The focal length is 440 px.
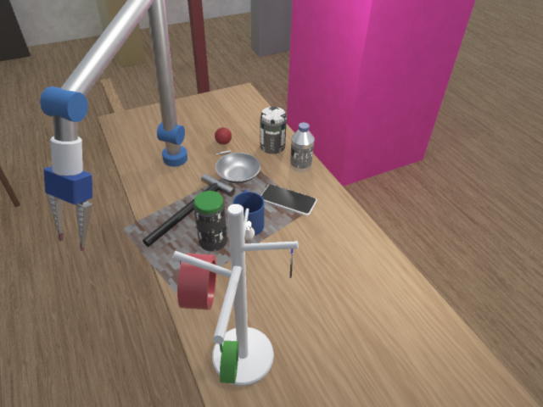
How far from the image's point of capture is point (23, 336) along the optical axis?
5.695ft

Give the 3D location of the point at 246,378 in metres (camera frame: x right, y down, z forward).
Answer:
(-0.050, 0.350, 0.879)

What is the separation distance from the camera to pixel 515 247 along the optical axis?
83.51 inches

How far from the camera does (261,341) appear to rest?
93.8 centimetres

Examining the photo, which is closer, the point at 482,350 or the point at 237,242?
the point at 237,242

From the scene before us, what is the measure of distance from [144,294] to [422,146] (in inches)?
66.46

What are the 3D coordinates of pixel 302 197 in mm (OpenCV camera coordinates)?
(89, -16, 1269)

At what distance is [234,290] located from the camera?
0.637m

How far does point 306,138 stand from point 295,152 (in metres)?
0.056

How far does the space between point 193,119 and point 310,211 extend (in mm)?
601

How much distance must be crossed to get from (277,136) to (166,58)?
1.329 feet

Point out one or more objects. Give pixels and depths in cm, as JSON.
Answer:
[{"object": "bottle", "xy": [301, 149], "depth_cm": 130.4}, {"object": "jar", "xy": [272, 130], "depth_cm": 135.7}, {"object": "bowl", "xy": [237, 167], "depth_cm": 137.0}]

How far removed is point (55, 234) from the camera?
83.52 inches

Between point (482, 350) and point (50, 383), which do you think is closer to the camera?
point (482, 350)

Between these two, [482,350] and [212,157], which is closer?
[482,350]

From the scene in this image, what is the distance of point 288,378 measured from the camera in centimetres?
89.5

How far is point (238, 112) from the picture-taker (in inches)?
63.10

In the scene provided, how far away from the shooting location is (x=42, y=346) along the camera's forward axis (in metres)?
1.707
